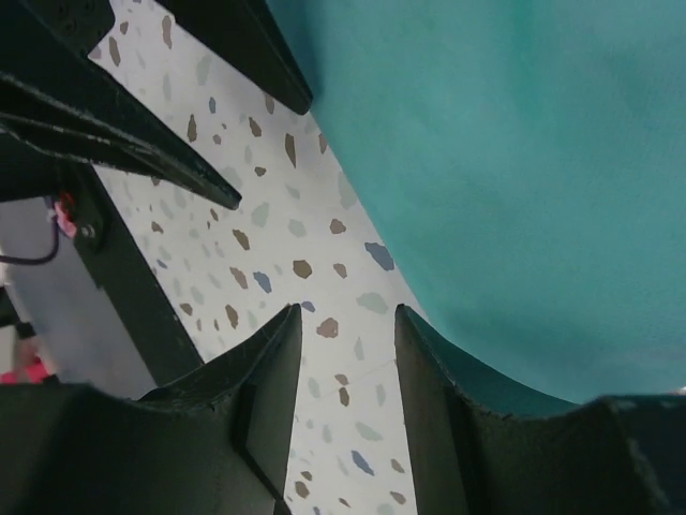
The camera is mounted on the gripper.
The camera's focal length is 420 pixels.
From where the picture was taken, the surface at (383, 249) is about 212mm away.
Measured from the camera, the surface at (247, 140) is 253mm away.
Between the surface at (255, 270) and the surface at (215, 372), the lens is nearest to the surface at (215, 372).
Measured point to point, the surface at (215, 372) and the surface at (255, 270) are 204mm apart.
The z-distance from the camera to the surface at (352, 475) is 284mm.
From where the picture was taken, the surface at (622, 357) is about 153mm away.
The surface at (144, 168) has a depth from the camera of 160mm.
